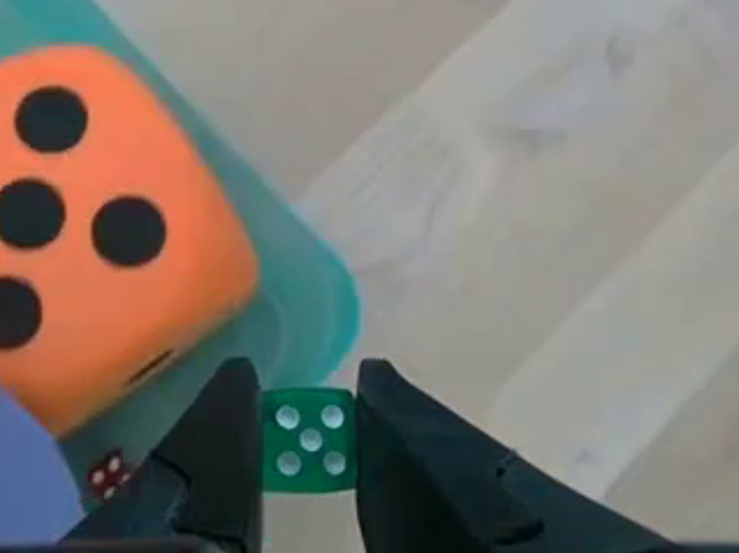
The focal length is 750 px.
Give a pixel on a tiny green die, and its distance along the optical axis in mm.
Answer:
[306, 440], 102 mm

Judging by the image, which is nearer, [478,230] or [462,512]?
[462,512]

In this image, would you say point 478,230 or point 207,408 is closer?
point 207,408

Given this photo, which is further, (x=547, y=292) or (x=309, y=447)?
(x=547, y=292)

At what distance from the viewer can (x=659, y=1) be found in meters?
0.303

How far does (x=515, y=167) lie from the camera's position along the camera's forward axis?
27.7cm

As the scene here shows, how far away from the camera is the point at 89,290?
0.515 ft

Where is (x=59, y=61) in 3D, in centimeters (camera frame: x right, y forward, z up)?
(-7.3, 16.6, 5.1)

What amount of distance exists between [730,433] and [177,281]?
20.2 cm

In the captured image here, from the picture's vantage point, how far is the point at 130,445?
0.229 meters

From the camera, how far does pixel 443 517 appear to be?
70mm

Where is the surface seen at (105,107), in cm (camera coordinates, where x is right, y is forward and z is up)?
(-6.1, 16.6, 3.9)

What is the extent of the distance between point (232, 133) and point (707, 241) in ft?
0.563

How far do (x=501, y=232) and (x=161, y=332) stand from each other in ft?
0.472

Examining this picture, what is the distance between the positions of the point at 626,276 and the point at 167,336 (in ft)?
0.570

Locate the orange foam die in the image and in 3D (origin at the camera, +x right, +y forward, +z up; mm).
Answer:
[49, 230], at (-71, 157, 10)

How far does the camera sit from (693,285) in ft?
0.926

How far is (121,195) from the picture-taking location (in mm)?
162

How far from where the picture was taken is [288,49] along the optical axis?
0.268m
